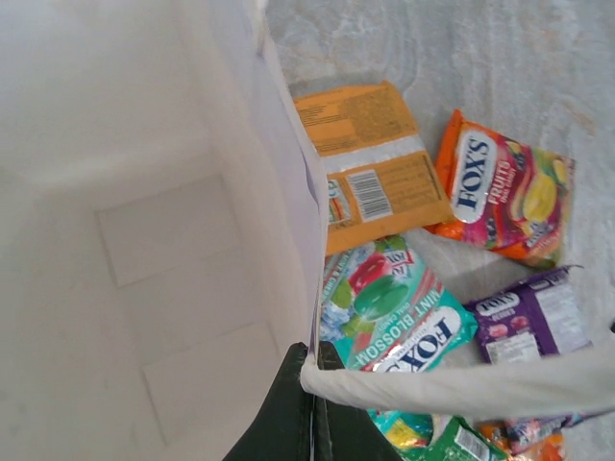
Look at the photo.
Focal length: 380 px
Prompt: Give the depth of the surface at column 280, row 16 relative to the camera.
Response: 38.6cm

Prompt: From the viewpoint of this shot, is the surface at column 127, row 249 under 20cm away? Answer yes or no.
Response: No

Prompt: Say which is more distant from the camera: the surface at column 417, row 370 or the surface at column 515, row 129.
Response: The surface at column 515, row 129

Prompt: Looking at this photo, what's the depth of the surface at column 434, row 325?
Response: 33.1cm

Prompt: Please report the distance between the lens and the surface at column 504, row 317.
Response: 36.0cm

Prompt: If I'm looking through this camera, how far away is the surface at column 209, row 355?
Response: 33.3cm

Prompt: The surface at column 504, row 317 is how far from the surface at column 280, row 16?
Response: 37.5cm

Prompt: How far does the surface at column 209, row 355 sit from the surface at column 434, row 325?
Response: 20.2cm

